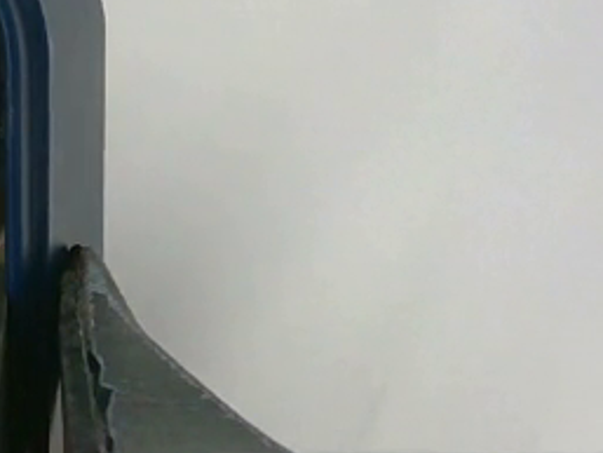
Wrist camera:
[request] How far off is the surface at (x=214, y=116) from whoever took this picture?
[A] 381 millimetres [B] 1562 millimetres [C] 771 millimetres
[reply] A
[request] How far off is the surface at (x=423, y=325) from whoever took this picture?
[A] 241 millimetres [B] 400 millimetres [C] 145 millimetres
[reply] B
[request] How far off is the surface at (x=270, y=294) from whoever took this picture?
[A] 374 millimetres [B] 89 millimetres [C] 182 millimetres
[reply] A
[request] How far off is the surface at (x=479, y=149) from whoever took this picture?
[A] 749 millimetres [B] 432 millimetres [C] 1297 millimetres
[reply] B
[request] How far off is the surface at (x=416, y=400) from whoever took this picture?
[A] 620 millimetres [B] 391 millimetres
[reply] B
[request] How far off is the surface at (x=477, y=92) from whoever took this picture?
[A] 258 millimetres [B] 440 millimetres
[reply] B
